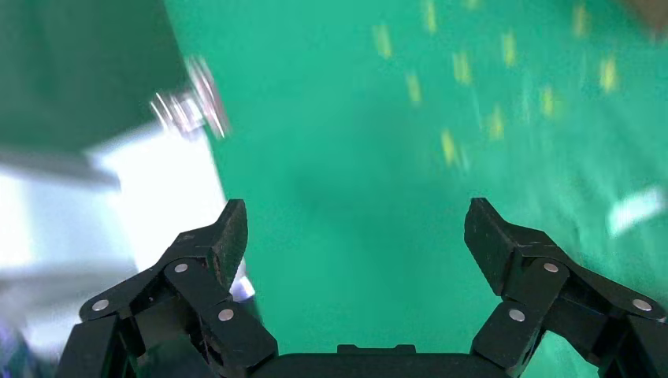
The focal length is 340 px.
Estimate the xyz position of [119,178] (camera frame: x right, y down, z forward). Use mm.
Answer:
(-181, -12, 285)

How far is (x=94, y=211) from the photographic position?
0.921 feet

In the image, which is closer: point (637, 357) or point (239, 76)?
point (637, 357)

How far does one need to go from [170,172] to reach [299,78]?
0.13m

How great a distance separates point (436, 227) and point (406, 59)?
14.4 centimetres

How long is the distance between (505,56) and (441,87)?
0.197 ft

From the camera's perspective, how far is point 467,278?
253mm

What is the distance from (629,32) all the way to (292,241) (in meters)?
0.32

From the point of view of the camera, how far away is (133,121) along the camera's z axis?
0.29 meters

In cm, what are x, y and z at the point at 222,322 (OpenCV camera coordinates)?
(-2.6, 3.0, 7.9)

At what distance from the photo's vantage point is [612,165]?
0.853 ft

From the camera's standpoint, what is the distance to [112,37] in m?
0.31

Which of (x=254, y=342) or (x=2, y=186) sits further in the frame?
(x=2, y=186)

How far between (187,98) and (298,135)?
0.340 feet

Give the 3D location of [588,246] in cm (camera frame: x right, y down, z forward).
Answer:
(18.5, 4.0, 25.0)

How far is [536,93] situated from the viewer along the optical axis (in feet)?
0.90

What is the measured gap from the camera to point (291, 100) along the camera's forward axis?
28.9 centimetres

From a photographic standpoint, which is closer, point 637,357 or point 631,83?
point 637,357

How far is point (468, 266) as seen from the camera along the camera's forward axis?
0.834 feet

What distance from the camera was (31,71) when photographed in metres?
0.31

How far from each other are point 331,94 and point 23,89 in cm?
28.0
